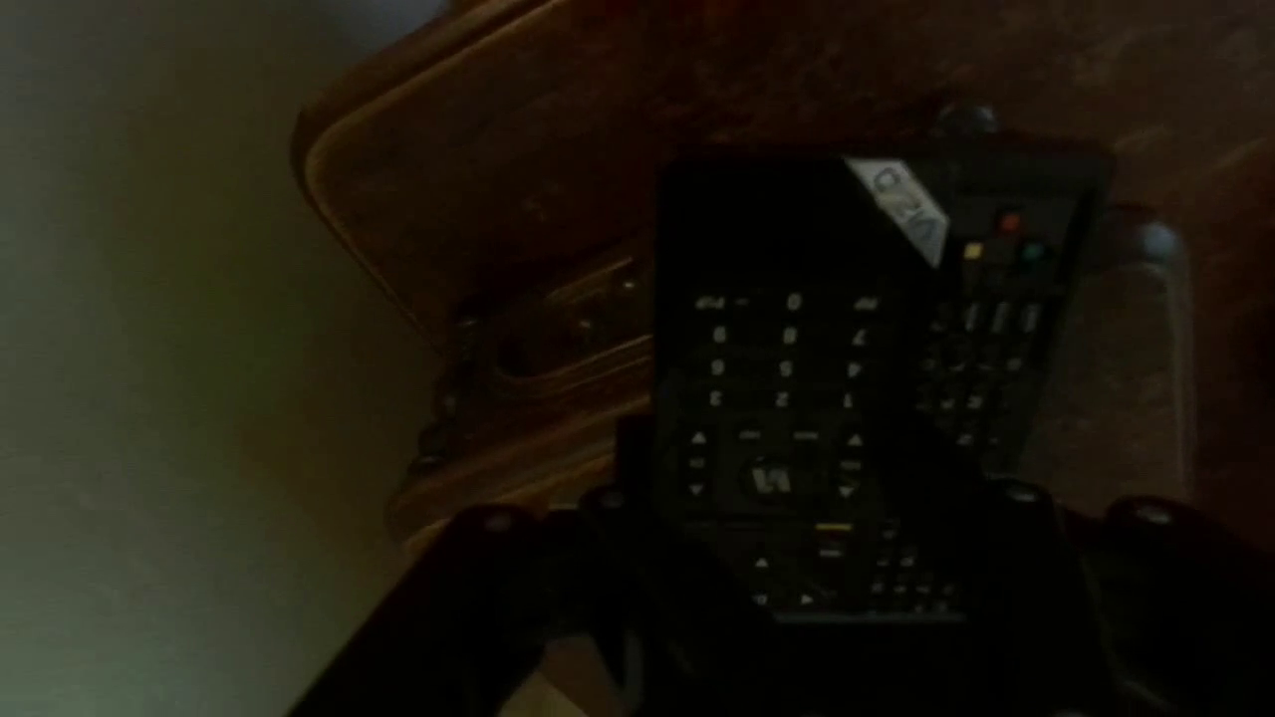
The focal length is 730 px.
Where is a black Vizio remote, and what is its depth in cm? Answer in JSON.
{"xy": [865, 275], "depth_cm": 13.7}
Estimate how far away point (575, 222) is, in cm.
28.9
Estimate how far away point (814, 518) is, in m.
0.168
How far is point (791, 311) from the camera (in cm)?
14.1
